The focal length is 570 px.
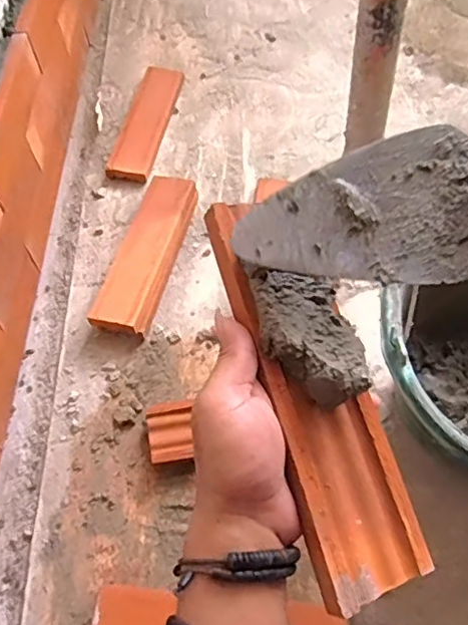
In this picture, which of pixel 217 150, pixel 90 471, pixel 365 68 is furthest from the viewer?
pixel 217 150

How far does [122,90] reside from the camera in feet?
2.908

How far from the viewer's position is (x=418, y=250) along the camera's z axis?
1.009 feet

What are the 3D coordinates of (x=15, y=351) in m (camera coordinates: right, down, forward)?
(-0.253, 0.045, 0.664)

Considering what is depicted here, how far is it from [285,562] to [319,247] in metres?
0.161

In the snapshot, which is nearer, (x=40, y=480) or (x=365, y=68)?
(x=365, y=68)

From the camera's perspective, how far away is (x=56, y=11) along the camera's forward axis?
2.637 feet

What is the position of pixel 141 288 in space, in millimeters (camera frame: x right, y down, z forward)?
(-108, -28, 666)

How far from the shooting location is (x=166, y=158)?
0.823 meters

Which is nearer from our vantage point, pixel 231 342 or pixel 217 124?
pixel 231 342

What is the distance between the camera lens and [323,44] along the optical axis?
0.929 metres

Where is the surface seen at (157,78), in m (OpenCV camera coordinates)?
(-0.117, -0.360, 0.872)

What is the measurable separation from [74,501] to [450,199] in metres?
0.473

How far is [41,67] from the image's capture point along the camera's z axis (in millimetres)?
735

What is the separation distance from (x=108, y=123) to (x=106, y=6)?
1.033 feet

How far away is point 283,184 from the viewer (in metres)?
0.776

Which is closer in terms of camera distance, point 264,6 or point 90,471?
point 90,471

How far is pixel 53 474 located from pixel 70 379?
10.7 centimetres

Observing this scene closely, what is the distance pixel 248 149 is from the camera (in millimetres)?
826

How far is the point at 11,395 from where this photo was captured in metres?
0.653

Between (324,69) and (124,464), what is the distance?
2.221ft

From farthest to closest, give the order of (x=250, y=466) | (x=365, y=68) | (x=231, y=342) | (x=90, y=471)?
(x=90, y=471) → (x=365, y=68) → (x=231, y=342) → (x=250, y=466)

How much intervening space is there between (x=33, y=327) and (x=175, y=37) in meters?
0.561
